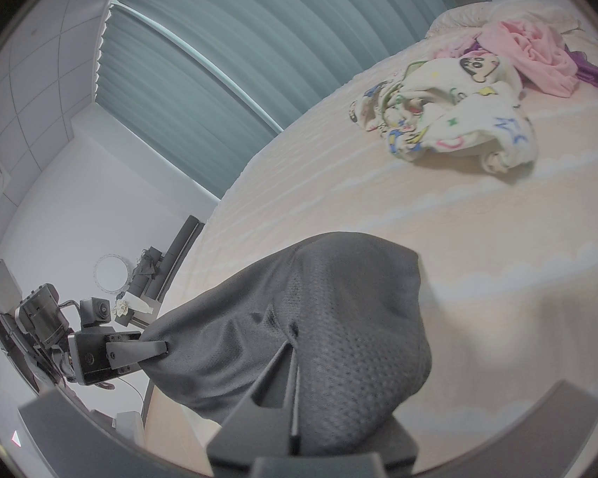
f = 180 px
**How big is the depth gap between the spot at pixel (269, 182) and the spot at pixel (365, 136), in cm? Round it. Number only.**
25

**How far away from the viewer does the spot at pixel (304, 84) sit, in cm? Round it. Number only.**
113

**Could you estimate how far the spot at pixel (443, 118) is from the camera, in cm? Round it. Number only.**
10

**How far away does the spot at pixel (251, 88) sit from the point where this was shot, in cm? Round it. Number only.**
122

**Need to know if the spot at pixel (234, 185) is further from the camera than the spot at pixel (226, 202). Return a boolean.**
true

